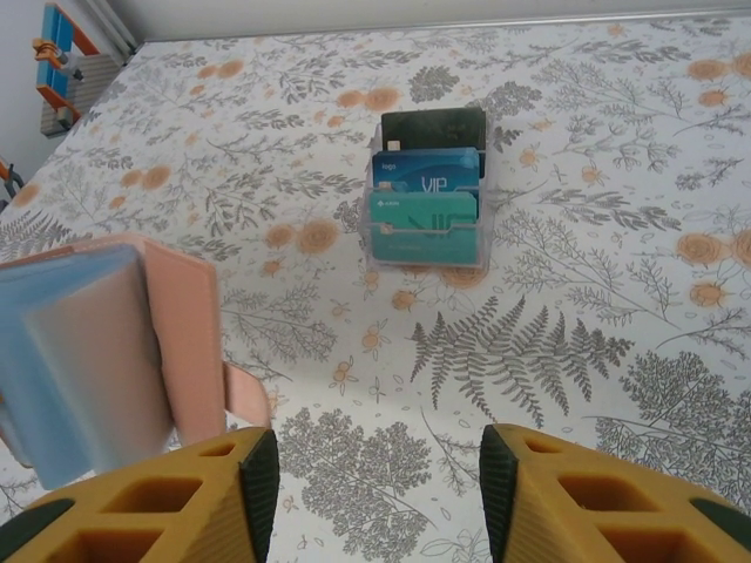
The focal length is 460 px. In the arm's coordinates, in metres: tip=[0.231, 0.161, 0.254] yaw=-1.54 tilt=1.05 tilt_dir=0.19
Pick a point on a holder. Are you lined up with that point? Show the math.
Holder: pixel (112, 353)
Going straight down, the gripper lands at: (485, 533)
Error right in the image ≈ -0.136 m
Error up in the image ≈ 0.060 m
Image right, in the arm's axes = (cos(yaw), sin(yaw)) = (cos(-1.54), sin(-1.54)) = (0.031, -1.000)
Image up, in the arm's axes = (-sin(yaw), cos(yaw)) = (1.000, 0.031)
Move = error right × image right + error up × image up = -0.136 × (0.031, -1.000) + 0.060 × (1.000, 0.031) = (0.056, 0.138) m
New position = tip + move = (0.231, 0.161) + (0.056, 0.138) = (0.287, 0.299) m
Distance to move = √(0.056² + 0.138²) = 0.149 m
Lined up (within 0.02 m)? 0.149 ≥ 0.02, so no
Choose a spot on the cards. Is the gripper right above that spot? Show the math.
Cards: pixel (425, 205)
Going straight down, the gripper lands at: (485, 533)
Error right in the image ≈ -0.014 m
Error up in the image ≈ 0.233 m
Image right, in the arm's axes = (cos(yaw), sin(yaw)) = (cos(-1.54), sin(-1.54)) = (0.031, -1.000)
Image up, in the arm's axes = (-sin(yaw), cos(yaw)) = (1.000, 0.031)
Move = error right × image right + error up × image up = -0.014 × (0.031, -1.000) + 0.233 × (1.000, 0.031) = (0.233, 0.021) m
New position = tip + move = (0.231, 0.161) + (0.233, 0.021) = (0.464, 0.182) m
Distance to move = √(0.233² + 0.021²) = 0.234 m
Lined up (within 0.02 m)? 0.234 ≥ 0.02, so no
